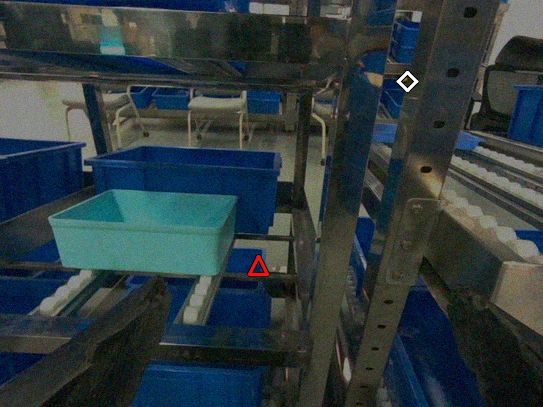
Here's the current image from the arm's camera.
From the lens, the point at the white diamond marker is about 356 mm away.
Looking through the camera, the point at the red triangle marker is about 1263 mm away.
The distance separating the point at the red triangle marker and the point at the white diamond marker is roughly 990 mm.
